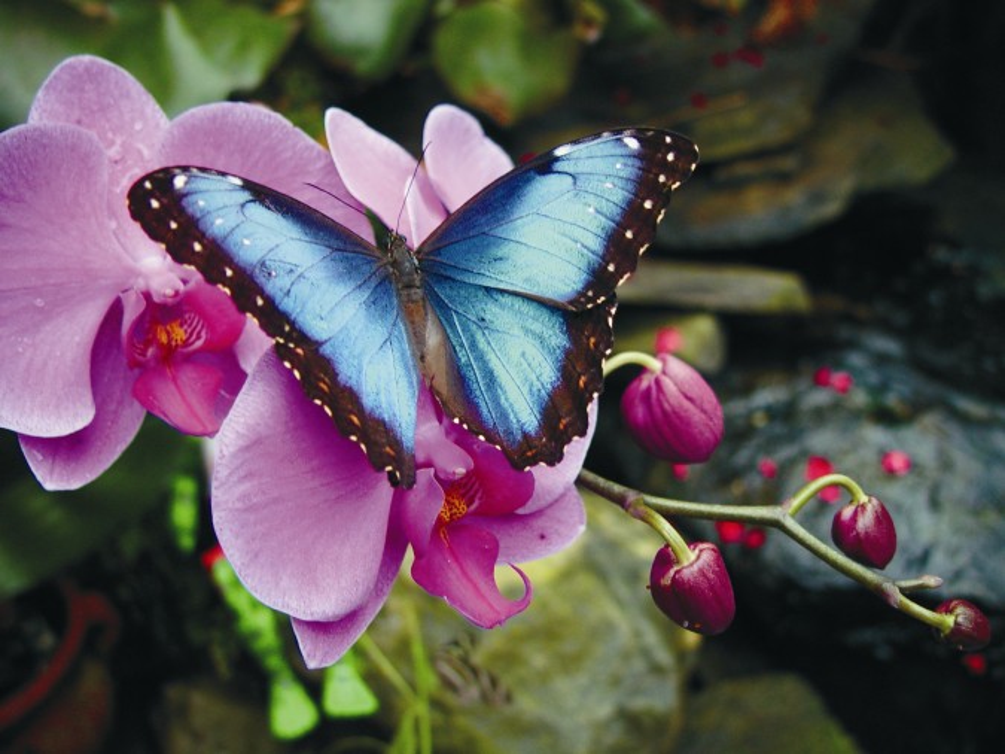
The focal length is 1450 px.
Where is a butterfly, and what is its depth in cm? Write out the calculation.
Position in the image: (436, 294)
Edges: (155, 240), (633, 267)
Size in pixels = √((633 - 155)² + (267 - 240)²) = 479 px
Actual size ≈ 9.2 cm
Distance from the camera = focal length × actual size / size in pixels = 1450 × 9.2 / 479 = 27.8 cm
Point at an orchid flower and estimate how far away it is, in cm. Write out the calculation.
Position in the image: (332, 486)
Edges: (332, 660), (435, 111)
Size in pixels = √((435 - 332)² + (660 - 111)²) = 559 px
Actual size ≈ 10.6 cm
Distance from the camera = focal length × actual size / size in pixels = 1450 × 10.6 / 559 = 27.5 cm
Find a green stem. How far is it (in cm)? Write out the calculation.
Position in the image: (786, 526)
Edges: (584, 470), (953, 619)
Size in pixels = √((953 - 584)² + (619 - 470)²) = 398 px
Actual size ≈ 8.0 cm
Distance from the camera = focal length × actual size / size in pixels = 1450 × 8.0 / 398 = 29.1 cm
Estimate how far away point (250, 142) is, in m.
0.29
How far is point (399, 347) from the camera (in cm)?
27.4
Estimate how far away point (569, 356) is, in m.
0.28
